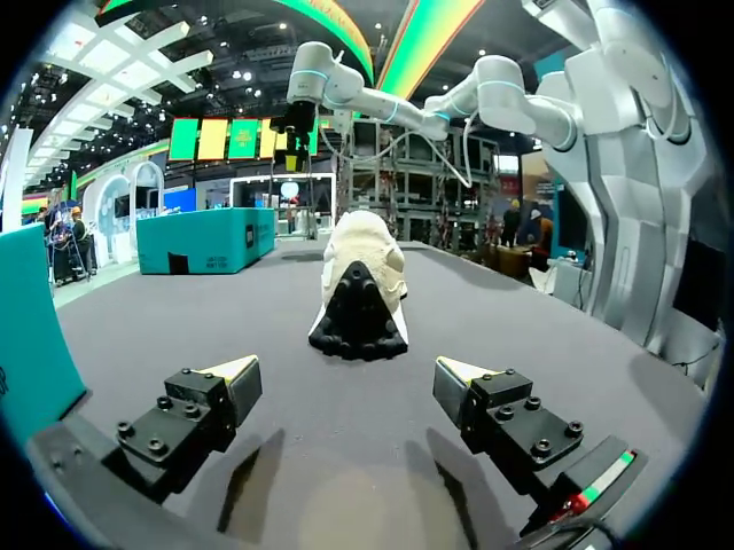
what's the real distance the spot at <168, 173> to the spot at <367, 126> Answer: roughly 560.1cm
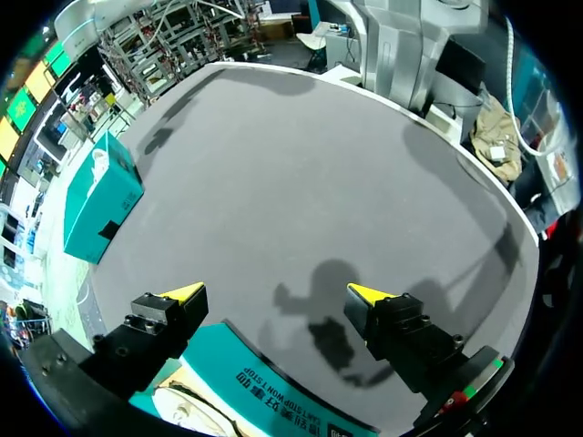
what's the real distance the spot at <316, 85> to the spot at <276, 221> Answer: roughly 44.5cm
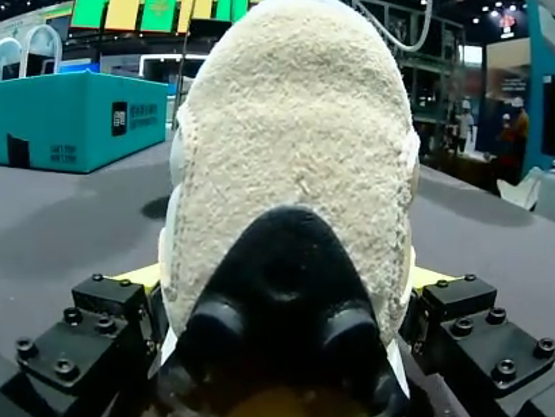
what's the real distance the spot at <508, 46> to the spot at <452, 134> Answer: roughly 236.5cm
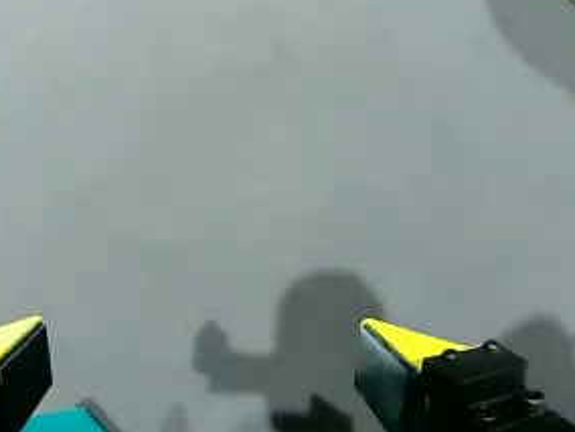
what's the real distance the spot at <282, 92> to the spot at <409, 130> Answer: roughly 10.8cm
